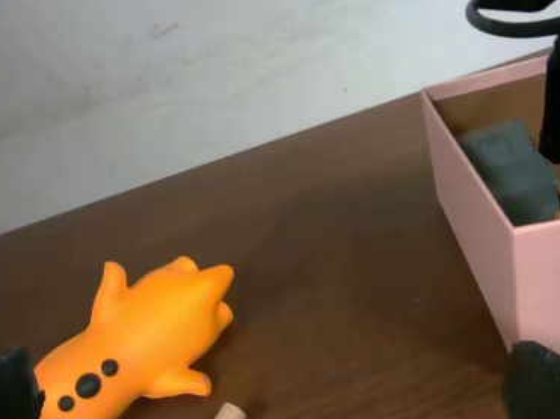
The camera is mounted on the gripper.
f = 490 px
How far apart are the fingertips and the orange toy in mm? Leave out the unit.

231

